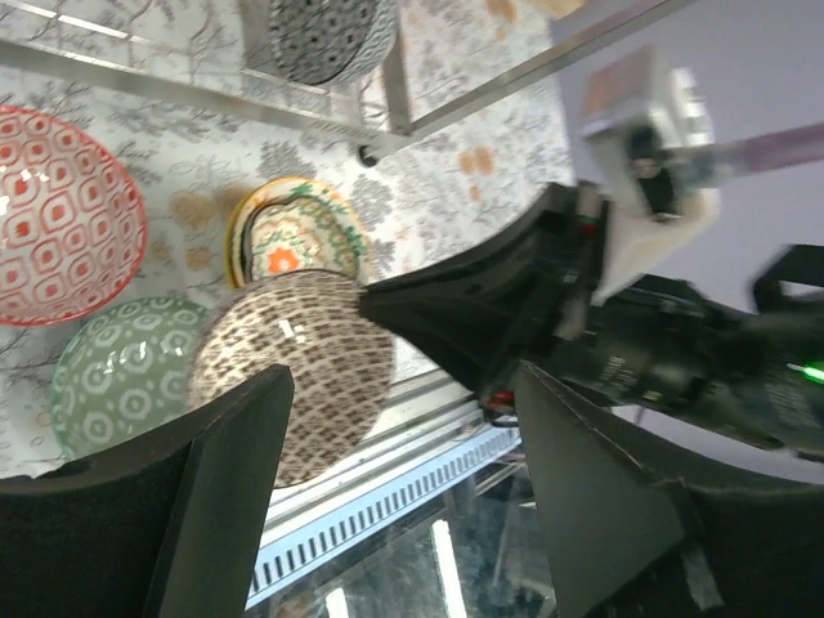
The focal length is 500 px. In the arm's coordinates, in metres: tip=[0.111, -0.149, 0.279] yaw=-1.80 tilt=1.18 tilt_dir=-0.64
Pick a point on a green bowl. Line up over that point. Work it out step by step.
Green bowl: pixel (122, 376)
Where the gripper would land: (136, 378)
Error right in the image ≈ -0.009 m
Error up in the image ≈ 0.002 m
Image right, in the arm's axes = (cos(yaw), sin(yaw)) = (cos(-1.80), sin(-1.80)) = (-0.227, -0.974)
Image up, in the arm's axes = (-sin(yaw), cos(yaw)) = (0.974, -0.227)
Move = error right * image right + error up * image up = -0.009 * (-0.227, -0.974) + 0.002 * (0.974, -0.227) = (0.004, 0.008) m
Goal = tip + move = (0.111, -0.149) + (0.004, 0.008) = (0.115, -0.141) m
Distance to move = sqrt(0.004^2 + 0.008^2) = 0.009 m
Lined up before the move (within 0.02 m)? 0.009 < 0.02, so yes
